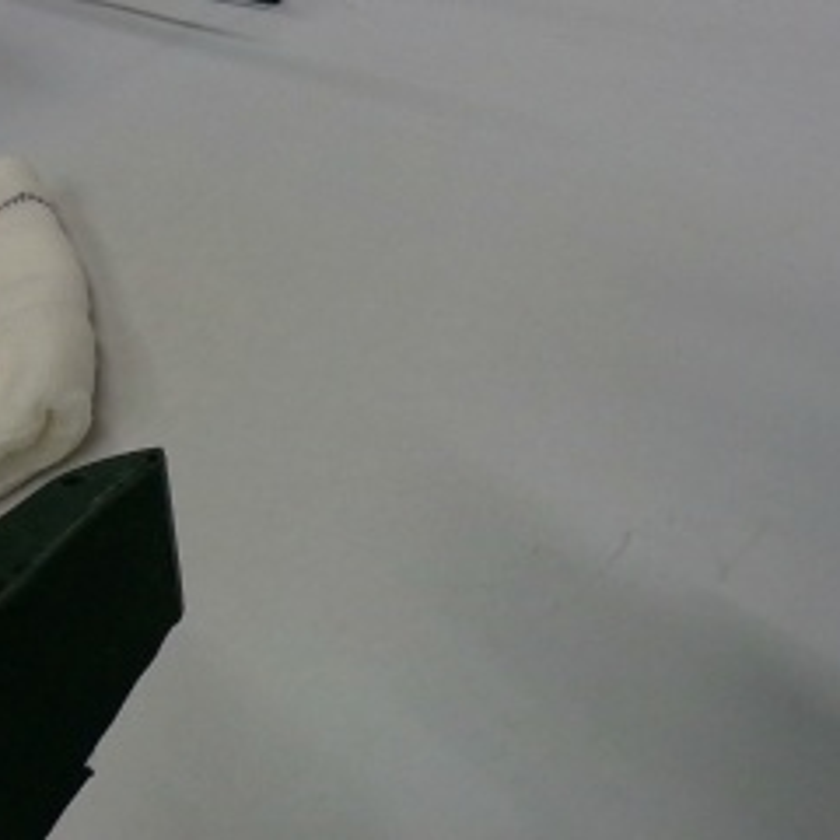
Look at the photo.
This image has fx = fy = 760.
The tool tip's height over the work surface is 41 mm.
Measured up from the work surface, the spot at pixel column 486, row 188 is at 0 mm.
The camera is 134 mm above the work surface.
